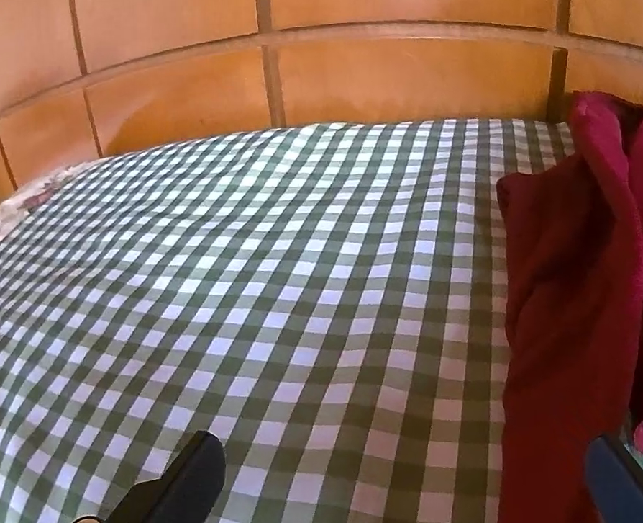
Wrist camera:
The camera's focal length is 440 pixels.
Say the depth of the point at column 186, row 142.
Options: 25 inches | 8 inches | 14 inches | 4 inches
25 inches
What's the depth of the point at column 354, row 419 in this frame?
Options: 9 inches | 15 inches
9 inches
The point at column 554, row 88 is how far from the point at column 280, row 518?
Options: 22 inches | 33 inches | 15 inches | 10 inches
22 inches
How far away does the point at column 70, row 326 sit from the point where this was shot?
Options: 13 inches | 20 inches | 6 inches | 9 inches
13 inches
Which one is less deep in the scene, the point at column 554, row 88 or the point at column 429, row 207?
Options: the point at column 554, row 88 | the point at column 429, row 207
the point at column 429, row 207
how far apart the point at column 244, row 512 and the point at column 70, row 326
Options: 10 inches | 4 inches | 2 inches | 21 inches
10 inches
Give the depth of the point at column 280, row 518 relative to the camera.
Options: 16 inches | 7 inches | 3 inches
7 inches
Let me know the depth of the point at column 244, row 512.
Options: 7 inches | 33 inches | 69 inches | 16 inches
7 inches
